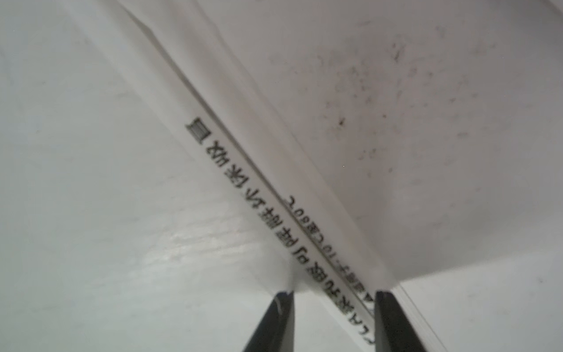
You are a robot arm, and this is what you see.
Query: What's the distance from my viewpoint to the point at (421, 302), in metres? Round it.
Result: Its depth is about 0.11 metres.
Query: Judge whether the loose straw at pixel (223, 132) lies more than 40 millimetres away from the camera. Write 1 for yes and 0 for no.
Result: 1
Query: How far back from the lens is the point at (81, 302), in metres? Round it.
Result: About 0.11 metres.
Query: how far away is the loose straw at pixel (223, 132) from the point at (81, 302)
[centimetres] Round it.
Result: My estimate is 7 centimetres.
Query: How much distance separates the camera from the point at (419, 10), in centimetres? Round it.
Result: Depth: 7 centimetres.
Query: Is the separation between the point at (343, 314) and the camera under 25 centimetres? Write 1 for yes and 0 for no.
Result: 1
